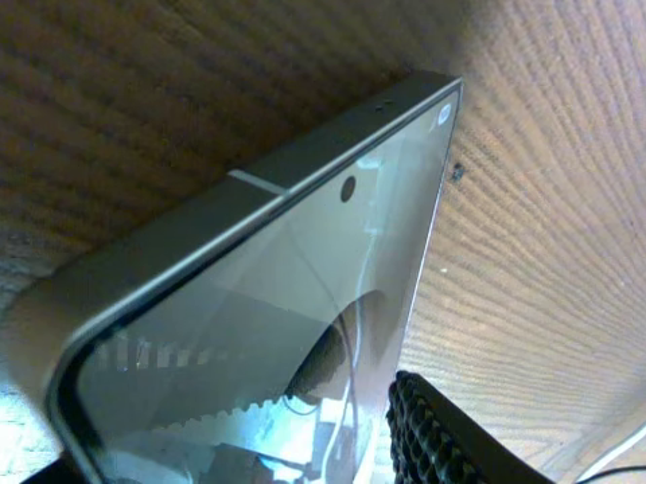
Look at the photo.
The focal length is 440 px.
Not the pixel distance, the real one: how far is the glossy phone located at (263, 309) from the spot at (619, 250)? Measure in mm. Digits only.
181
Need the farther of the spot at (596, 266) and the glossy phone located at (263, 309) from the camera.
spot at (596, 266)
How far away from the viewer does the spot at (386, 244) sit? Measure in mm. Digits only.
87
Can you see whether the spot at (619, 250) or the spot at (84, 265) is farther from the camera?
spot at (619, 250)
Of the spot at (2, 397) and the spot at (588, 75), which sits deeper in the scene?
spot at (588, 75)
